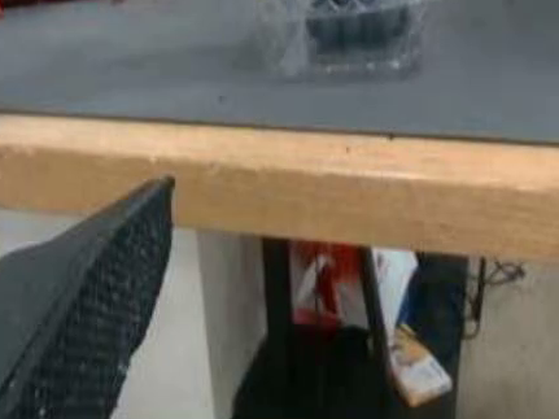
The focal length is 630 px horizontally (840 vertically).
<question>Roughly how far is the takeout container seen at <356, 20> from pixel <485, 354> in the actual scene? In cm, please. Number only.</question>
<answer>131.2</answer>
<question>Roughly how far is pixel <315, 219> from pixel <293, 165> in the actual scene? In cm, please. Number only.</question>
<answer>1.7</answer>
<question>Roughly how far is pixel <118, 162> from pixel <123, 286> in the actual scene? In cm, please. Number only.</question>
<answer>15.3</answer>
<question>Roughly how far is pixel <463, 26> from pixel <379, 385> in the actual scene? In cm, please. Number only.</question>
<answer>100.5</answer>
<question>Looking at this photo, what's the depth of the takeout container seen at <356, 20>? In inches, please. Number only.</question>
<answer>11.8</answer>
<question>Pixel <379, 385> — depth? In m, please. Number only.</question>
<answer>1.324</answer>
